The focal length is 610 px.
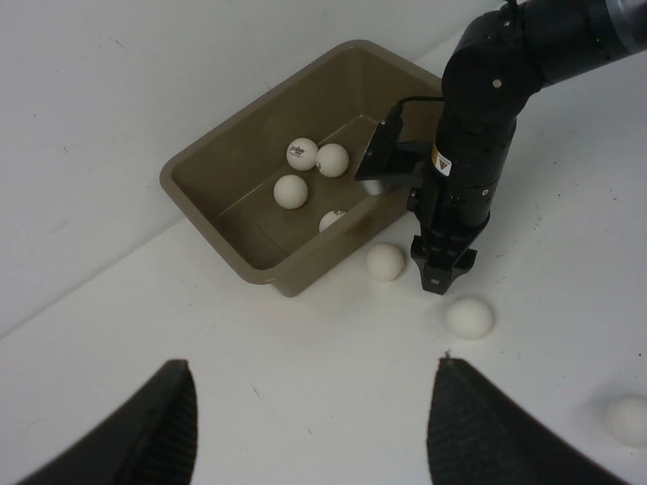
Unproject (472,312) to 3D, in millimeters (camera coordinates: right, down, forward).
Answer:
(139, 66, 575)

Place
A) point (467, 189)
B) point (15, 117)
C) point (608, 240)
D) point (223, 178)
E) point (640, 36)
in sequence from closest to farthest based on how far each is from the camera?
point (640, 36) → point (467, 189) → point (15, 117) → point (608, 240) → point (223, 178)

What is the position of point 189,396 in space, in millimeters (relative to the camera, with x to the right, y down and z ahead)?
(-24, 28, 108)

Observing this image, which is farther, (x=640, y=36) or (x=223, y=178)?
(x=223, y=178)

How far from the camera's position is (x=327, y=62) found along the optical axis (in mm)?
728

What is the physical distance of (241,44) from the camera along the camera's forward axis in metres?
0.661

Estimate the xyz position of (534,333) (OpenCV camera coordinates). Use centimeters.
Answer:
(19.8, 8.5, 58.0)

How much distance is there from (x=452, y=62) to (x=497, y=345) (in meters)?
0.279

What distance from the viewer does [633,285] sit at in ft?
1.936

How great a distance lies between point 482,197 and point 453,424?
42.2cm

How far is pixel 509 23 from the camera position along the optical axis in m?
0.410

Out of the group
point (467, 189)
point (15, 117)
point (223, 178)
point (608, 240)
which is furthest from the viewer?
point (223, 178)

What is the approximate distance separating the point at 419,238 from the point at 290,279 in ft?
0.452

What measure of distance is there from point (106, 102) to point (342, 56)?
287mm

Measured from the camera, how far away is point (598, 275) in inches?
23.75

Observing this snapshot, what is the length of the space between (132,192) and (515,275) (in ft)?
1.397

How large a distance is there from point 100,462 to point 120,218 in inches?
25.92

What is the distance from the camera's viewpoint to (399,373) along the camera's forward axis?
57.9 cm

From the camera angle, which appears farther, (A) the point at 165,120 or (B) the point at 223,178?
(B) the point at 223,178

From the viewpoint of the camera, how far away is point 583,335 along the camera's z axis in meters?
0.570

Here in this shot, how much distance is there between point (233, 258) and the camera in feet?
1.921

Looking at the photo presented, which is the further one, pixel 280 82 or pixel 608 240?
pixel 280 82

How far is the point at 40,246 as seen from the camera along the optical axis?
655 millimetres
